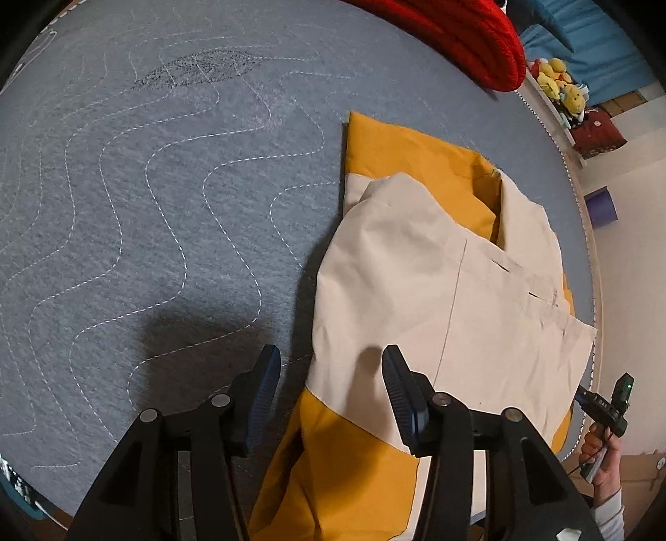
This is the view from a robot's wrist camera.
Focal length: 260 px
Depth reading at point [290, 378]? Measure in cm. Number only.

15.7

Point to a beige-and-mustard jacket, then give the depth in cm.

[437, 291], 15.9 cm

Give me the depth of point [209, 227]. Measure in cm. Number only.

15.1

